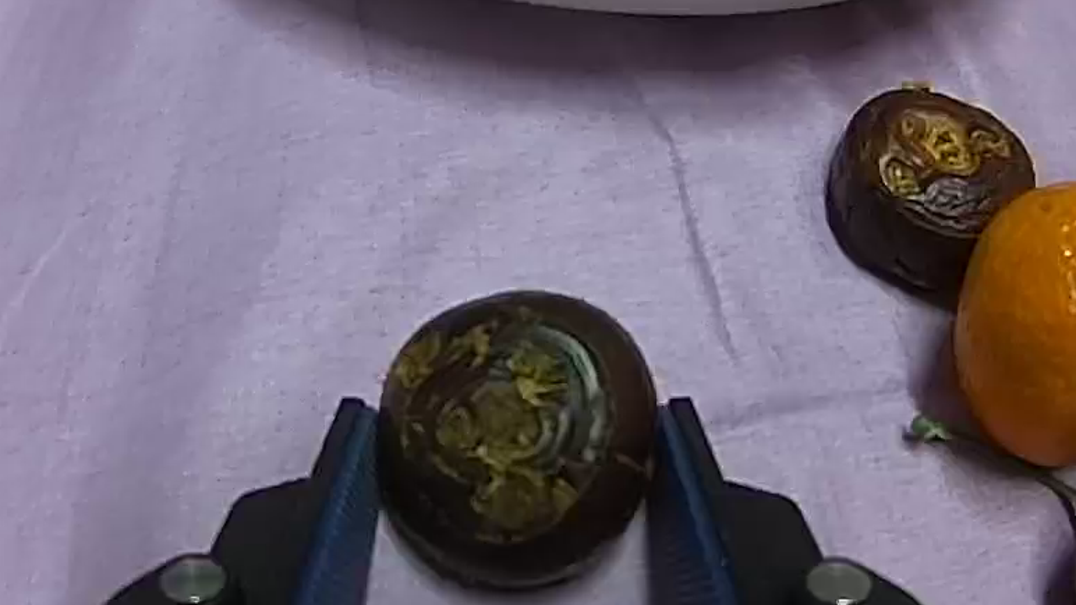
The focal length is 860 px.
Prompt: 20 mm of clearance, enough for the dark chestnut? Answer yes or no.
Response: no

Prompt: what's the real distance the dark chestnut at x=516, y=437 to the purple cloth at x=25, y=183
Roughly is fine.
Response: approximately 123 mm

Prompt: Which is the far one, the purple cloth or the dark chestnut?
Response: the purple cloth

